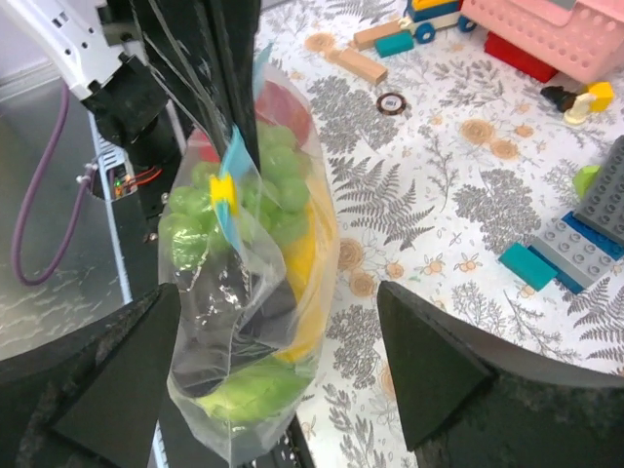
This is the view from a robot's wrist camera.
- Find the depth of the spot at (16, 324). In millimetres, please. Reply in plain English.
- Estimated at 477 mm.
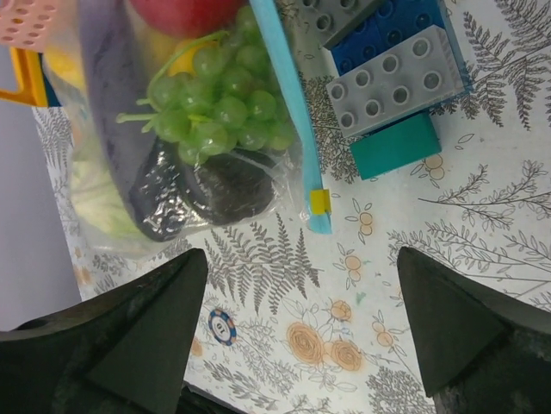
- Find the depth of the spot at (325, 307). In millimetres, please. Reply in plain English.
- Estimated at 295 mm.
